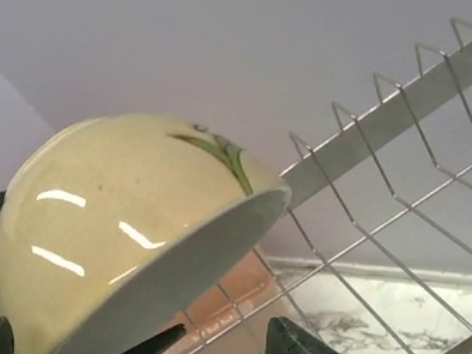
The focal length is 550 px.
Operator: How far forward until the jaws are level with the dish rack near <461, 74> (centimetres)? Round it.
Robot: 22 centimetres
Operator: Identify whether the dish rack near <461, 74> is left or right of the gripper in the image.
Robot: right
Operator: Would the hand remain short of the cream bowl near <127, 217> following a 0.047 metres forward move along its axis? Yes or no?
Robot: no
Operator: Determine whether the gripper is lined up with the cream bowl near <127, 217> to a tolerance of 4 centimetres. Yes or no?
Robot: yes
